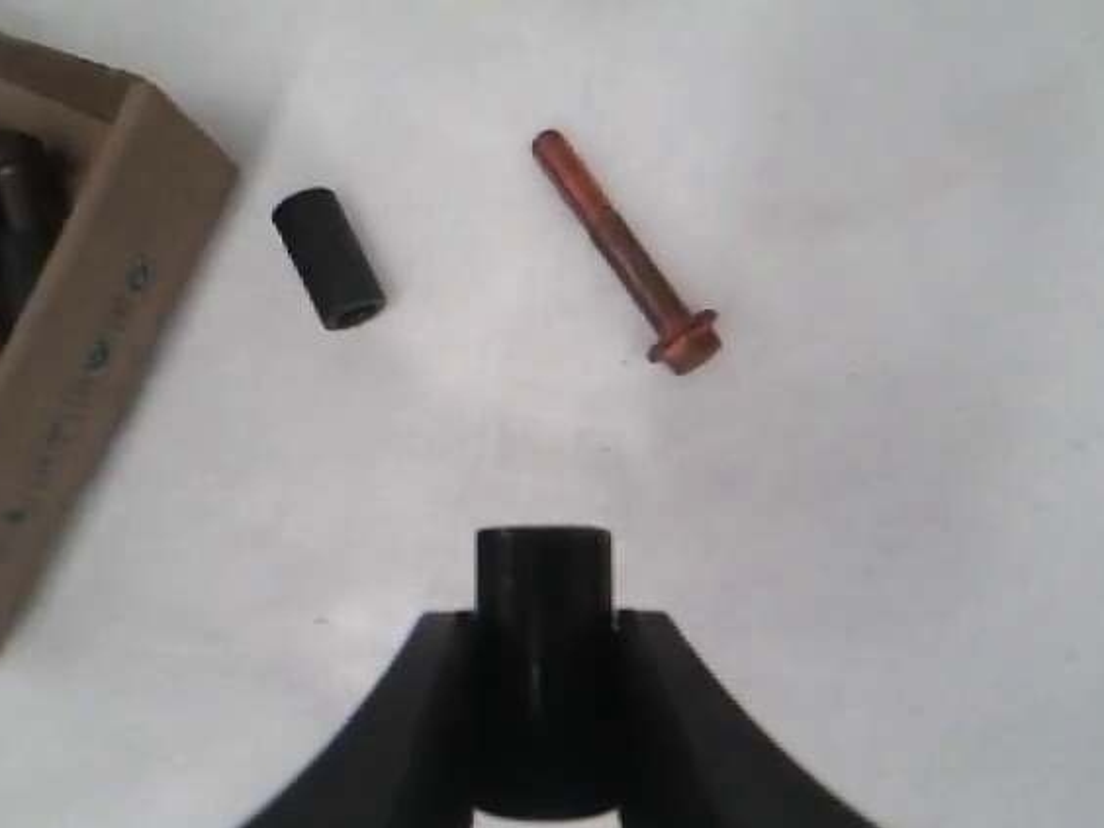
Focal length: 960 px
Input: To start with the leftmost of the two items in the image, which should the arm pick up, the loose sleeve at (329, 259) or the black sleeve at (543, 676)? Format: JSON
Output: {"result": "the loose sleeve"}
Input: Stretching a string straight from the camera to each, which of the black sleeve at (543, 676) or the loose sleeve at (329, 259) needs more string? Format: JSON
Output: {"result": "the loose sleeve"}
Input: Scanning the image left to right, which of the loose sleeve at (329, 259) or the black sleeve at (543, 676) would the arm reach last? Format: JSON
Output: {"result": "the black sleeve"}
